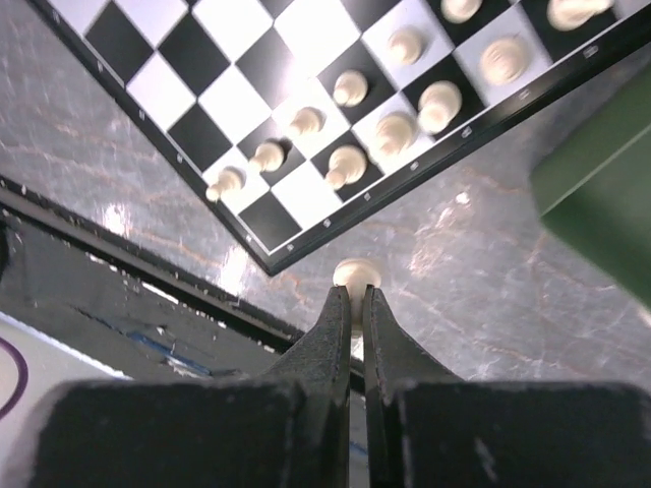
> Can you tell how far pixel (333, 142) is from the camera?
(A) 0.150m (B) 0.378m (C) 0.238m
(C) 0.238m
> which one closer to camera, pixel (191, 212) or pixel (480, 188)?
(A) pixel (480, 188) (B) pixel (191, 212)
(A) pixel (480, 188)
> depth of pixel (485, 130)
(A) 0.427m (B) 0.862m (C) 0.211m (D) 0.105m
(C) 0.211m
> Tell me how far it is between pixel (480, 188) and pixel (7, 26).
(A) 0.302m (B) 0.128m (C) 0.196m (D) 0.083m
(A) 0.302m
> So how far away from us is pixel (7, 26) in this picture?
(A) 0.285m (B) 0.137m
(A) 0.285m
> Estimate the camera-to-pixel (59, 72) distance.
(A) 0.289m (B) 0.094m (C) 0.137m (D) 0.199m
(A) 0.289m
